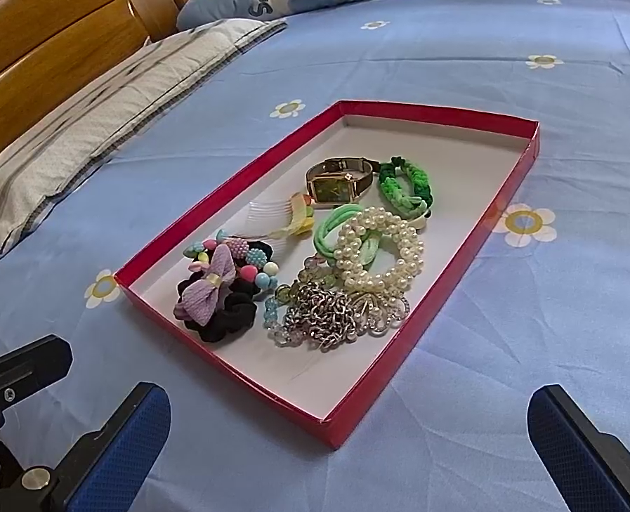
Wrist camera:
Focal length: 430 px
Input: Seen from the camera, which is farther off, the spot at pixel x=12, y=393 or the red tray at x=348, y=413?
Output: the red tray at x=348, y=413
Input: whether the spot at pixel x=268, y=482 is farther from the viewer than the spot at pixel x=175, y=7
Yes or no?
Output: no
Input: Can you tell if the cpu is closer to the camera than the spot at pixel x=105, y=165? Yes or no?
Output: I don't see any cpu in this image.
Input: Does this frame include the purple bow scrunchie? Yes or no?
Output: yes
